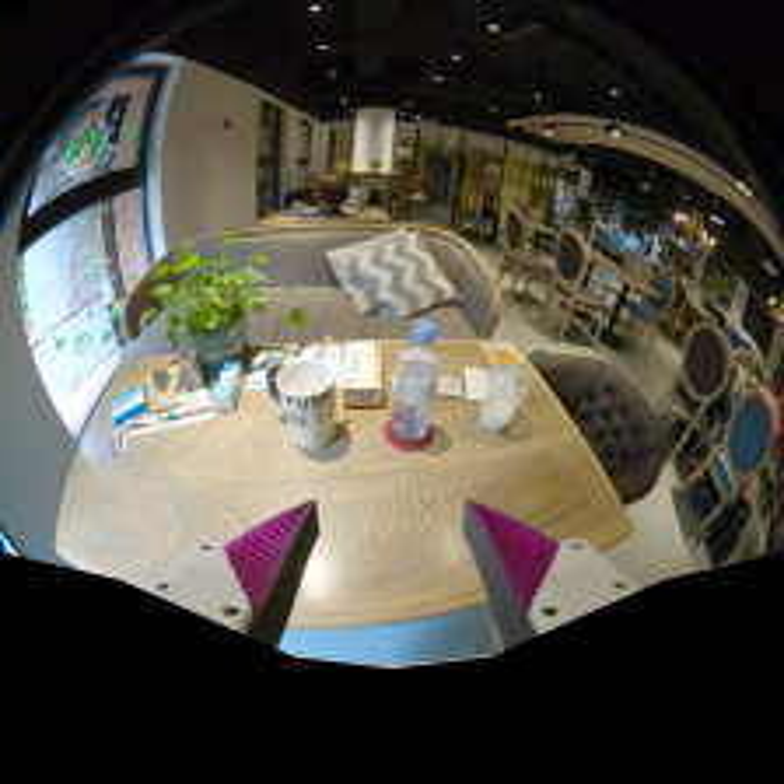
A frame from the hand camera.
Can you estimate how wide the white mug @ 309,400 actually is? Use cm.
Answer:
7.9 cm
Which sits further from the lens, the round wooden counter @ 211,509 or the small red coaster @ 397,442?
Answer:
The small red coaster
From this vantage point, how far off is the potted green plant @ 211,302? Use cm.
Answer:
50.8 cm
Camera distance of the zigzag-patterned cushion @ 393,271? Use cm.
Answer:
130.2 cm
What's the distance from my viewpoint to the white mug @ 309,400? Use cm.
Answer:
42.3 cm
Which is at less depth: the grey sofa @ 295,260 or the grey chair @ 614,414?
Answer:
The grey chair
